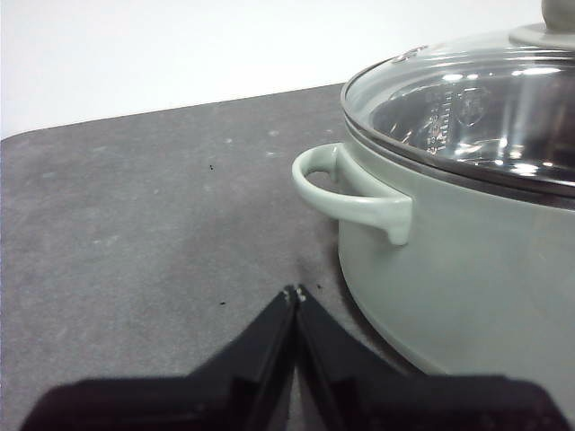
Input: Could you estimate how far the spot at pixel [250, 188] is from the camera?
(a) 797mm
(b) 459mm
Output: (b) 459mm
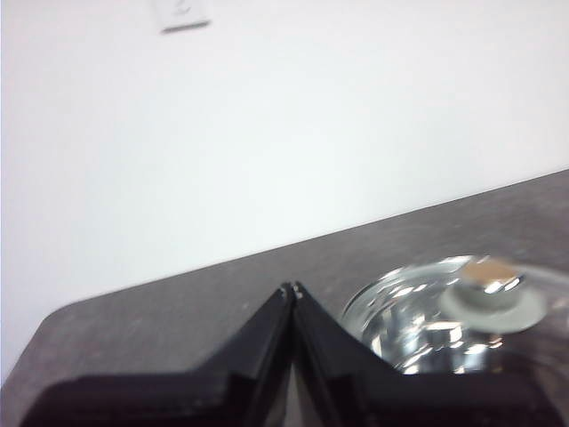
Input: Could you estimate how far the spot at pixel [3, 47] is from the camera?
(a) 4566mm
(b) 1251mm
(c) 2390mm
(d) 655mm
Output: (d) 655mm
